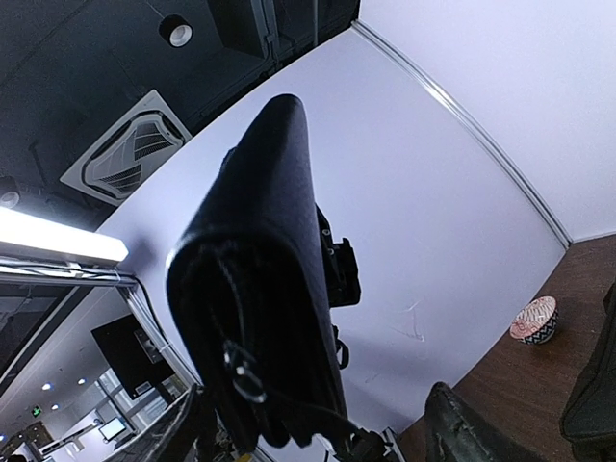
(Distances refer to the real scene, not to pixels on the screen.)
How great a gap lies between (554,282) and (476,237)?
0.808ft

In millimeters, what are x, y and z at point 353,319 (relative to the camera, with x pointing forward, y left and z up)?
(750, -97, -213)

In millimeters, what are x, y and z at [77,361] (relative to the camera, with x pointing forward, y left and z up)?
(2919, 2756, -1550)

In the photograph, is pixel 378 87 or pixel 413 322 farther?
pixel 378 87

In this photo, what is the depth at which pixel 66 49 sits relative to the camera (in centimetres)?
154.4

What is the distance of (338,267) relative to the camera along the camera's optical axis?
0.868 feet

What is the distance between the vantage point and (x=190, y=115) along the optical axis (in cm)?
259.5

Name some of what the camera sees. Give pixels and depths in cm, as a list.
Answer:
- patterned bowl (536, 320): 52.2 cm

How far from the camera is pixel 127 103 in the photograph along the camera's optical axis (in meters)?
2.17

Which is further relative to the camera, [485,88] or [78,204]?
[78,204]

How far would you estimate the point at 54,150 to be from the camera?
2006 millimetres

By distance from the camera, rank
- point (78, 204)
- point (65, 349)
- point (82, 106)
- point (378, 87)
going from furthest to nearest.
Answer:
1. point (65, 349)
2. point (78, 204)
3. point (82, 106)
4. point (378, 87)

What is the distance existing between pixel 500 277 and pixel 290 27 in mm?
2862

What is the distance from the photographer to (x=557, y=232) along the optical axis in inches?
30.33

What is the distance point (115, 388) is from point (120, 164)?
2.53m

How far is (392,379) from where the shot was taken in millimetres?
724

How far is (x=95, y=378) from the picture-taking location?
9.586 feet

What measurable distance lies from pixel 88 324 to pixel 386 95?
379.5cm
